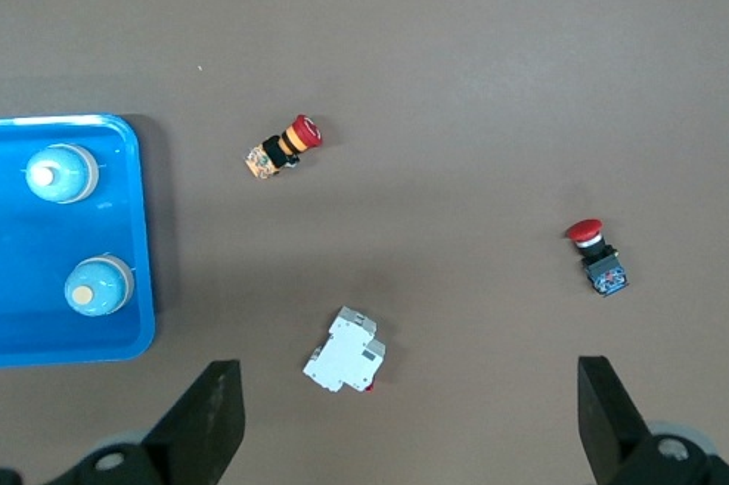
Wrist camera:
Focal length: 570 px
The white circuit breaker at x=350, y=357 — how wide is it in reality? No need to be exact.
6 centimeters
